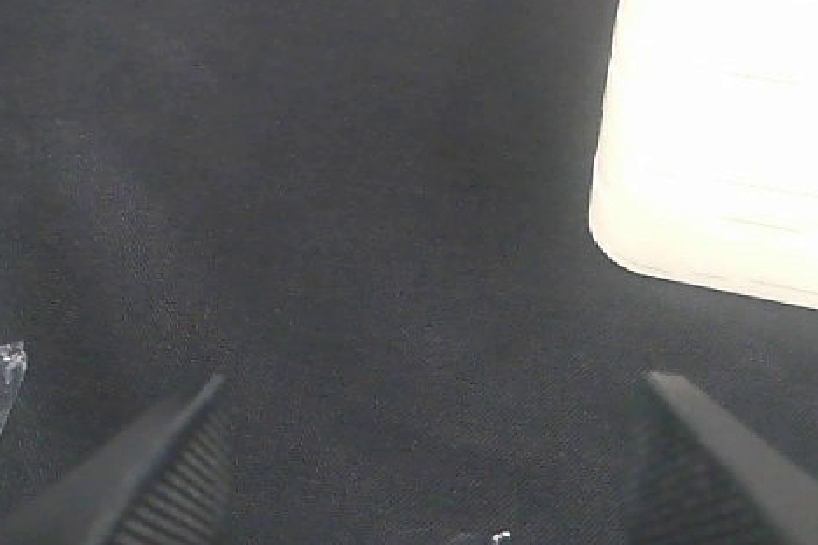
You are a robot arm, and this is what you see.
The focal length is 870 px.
The fingertips would draw level with the white container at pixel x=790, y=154 after a forward move of 21.8 centimetres.
Relative to the gripper, the white container is on the right.
